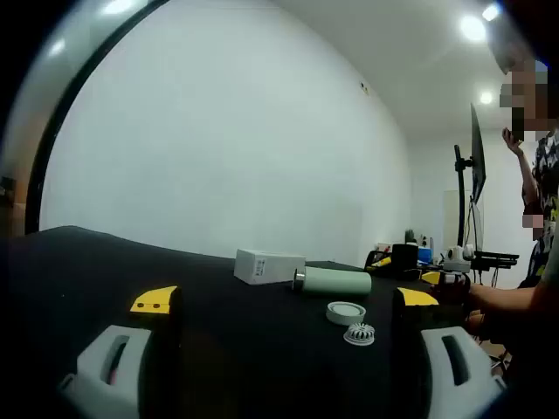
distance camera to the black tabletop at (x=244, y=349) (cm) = 14.1
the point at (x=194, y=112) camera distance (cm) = 54.3
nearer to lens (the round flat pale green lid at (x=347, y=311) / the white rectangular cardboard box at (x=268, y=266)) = round flat pale green lid
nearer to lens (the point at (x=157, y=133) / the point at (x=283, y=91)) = point at (x=157, y=133)
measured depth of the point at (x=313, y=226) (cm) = 88.8
